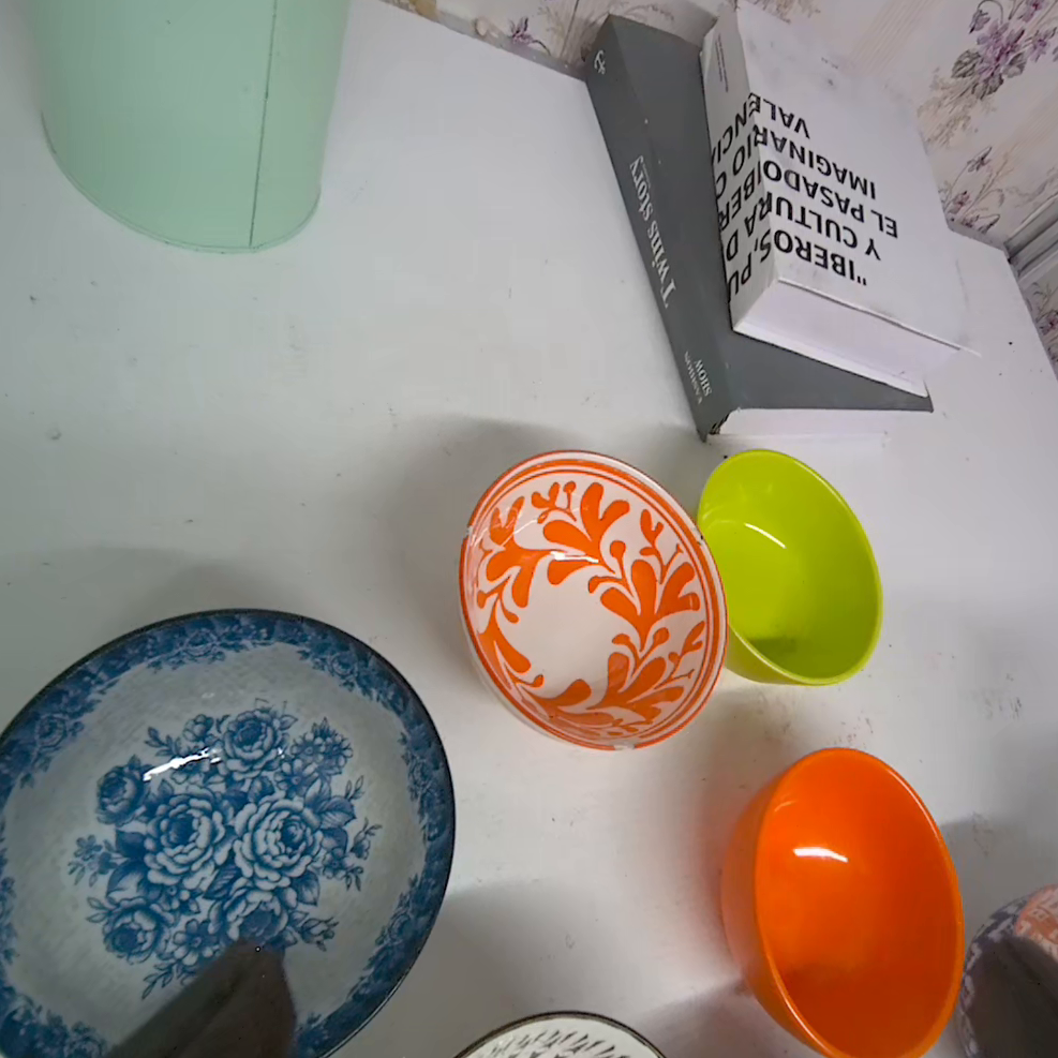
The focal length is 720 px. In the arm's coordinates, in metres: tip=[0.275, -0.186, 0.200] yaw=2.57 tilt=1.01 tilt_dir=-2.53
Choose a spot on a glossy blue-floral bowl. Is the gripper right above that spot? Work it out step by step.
Glossy blue-floral bowl: pixel (210, 795)
Going straight down, the gripper lands at: (378, 945)
Error right in the picture: about -0.050 m
Error up in the picture: about 0.040 m
Picture right, in the arm's axes = (cos(yaw), sin(yaw)) = (cos(2.57), sin(2.57)) = (-0.841, 0.541)
Picture up, in the arm's axes = (-sin(yaw), cos(yaw)) = (-0.541, -0.841)
Move = error right * picture right + error up * picture up = -0.050 * (-0.841, 0.541) + 0.040 * (-0.541, -0.841) = (0.020, -0.061) m
Target = tip + move = (0.275, -0.186) + (0.020, -0.061) = (0.295, -0.247) m
Length of the move = sqrt(0.020^2 + (-0.061)^2) = 0.064 m
Lined up (within 0.02 m)? 0.064 >= 0.02, so no
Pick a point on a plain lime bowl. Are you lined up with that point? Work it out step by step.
Plain lime bowl: pixel (789, 545)
Going straight down, the gripper lands at: (378, 945)
Error right in the picture: about 0.197 m
Error up in the picture: about 0.179 m
Picture right, in the arm's axes = (cos(yaw), sin(yaw)) = (cos(2.57), sin(2.57)) = (-0.841, 0.541)
Picture up, in the arm's axes = (-sin(yaw), cos(yaw)) = (-0.541, -0.841)
Move = error right * picture right + error up * picture up = 0.197 * (-0.841, 0.541) + 0.179 * (-0.541, -0.841) = (-0.263, -0.044) m
Target = tip + move = (0.275, -0.186) + (-0.263, -0.044) = (0.012, -0.230) m
Length of the move = sqrt((-0.263)^2 + (-0.044)^2) = 0.267 m
Lined up (within 0.02 m)? 0.267 >= 0.02, so no
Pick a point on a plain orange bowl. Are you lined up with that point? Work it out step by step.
Plain orange bowl: pixel (838, 876)
Going straight down, the gripper lands at: (378, 945)
Error right in the picture: about 0.209 m
Error up in the picture: about 0.023 m
Picture right, in the arm's axes = (cos(yaw), sin(yaw)) = (cos(2.57), sin(2.57)) = (-0.841, 0.541)
Picture up, in the arm's axes = (-sin(yaw), cos(yaw)) = (-0.541, -0.841)
Move = error right * picture right + error up * picture up = 0.209 * (-0.841, 0.541) + 0.023 * (-0.541, -0.841) = (-0.188, 0.094) m
Target = tip + move = (0.275, -0.186) + (-0.188, 0.094) = (0.087, -0.092) m
Length of the move = sqrt((-0.188)^2 + 0.094^2) = 0.210 m
Lined up (within 0.02 m)? 0.210 >= 0.02, so no
